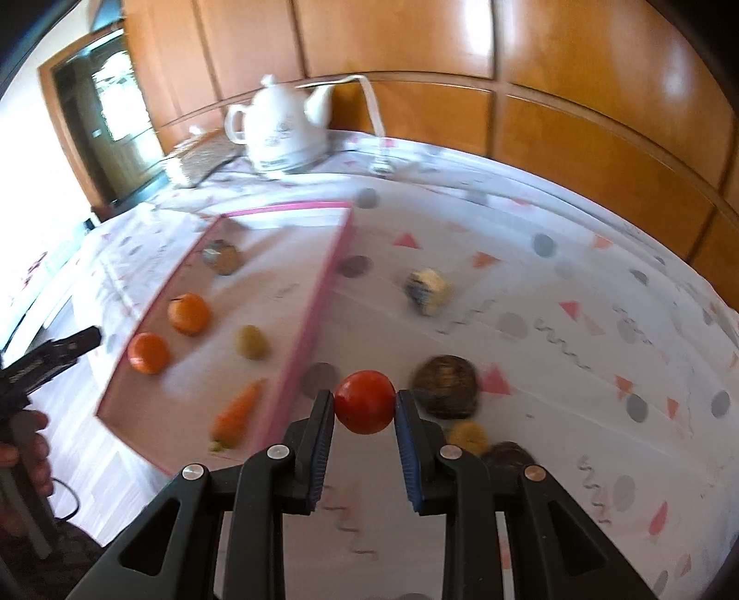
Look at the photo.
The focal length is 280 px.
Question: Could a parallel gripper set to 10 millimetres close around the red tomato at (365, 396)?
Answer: no

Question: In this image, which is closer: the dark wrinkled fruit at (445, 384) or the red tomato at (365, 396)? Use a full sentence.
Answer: From the camera's viewpoint, the closer of the dark wrinkled fruit at (445, 384) and the red tomato at (365, 396) is the red tomato.

